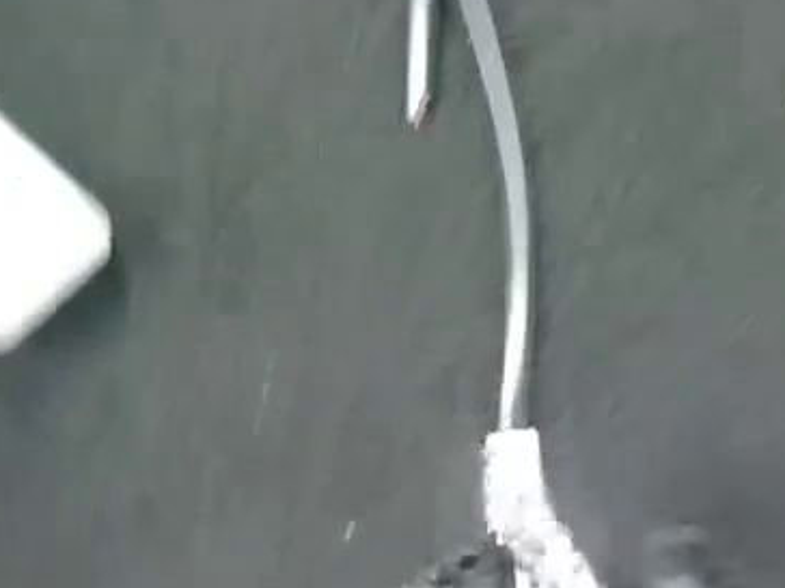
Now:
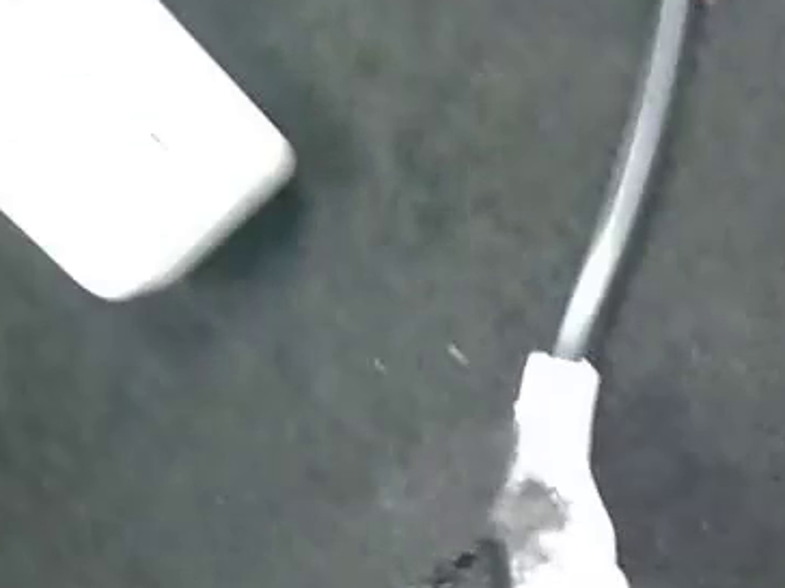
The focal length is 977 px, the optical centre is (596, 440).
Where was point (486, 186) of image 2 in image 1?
[284, 246]
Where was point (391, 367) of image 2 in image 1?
[211, 400]
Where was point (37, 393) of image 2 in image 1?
out of view
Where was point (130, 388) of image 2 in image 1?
out of view
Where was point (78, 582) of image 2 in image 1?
out of view
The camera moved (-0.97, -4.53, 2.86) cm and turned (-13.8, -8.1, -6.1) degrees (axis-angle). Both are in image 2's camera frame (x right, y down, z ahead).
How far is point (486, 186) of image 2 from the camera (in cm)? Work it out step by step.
Same point in image 1: (284, 246)
Lens distortion: small
With the camera's turn undone = (284, 246) rotated by (13.8, 8.1, 6.1) degrees = (447, -32)
Disparity in y = -32 - 186 = -218 px
Pixels from centre = -32 - 440 = -472 px
Depth = (focal length · move down - pixels from centre · move ahead) / disparity = (977 · (-4.53) - (-472) · 2.86) / (-218) = (-4425.81 - (-1349.92)) / (-218) = -3075.89 / (-218) = 14.1 cm
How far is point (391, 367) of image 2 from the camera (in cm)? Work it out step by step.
Same point in image 1: (211, 400)
Lens distortion: small
With the camera's turn undone = (211, 400) rotated by (13.8, 8.1, 6.1) degrees = (369, 130)
Disparity in y = 130 - 367 = -237 px
Pixels from centre = 130 - 440 = -310 px
Depth = (focal length · move down - pixels from centre · move ahead) / disparity = (977 · (-4.53) - (-310) · 2.86) / (-237) = (-4425.81 - (-886.6)) / (-237) = -3539.21 / (-237) = 14.9 cm
